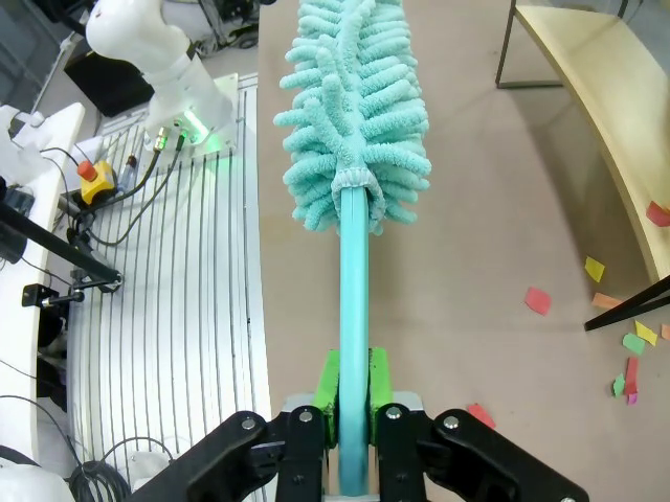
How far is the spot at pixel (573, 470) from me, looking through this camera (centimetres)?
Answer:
32.9
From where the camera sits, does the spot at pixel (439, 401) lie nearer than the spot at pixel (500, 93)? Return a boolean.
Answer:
true
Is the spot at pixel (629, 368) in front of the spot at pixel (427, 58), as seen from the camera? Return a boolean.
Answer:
true
